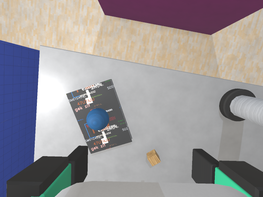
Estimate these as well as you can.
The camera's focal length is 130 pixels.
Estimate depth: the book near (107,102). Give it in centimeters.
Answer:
Its depth is about 36 centimeters.
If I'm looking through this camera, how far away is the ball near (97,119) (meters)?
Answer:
About 0.31 meters.
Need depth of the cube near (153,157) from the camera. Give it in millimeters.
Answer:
Roughly 375 millimeters.
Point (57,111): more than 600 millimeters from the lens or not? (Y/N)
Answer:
N
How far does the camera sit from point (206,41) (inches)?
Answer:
Close to 37 inches.
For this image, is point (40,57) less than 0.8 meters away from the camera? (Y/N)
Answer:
Y
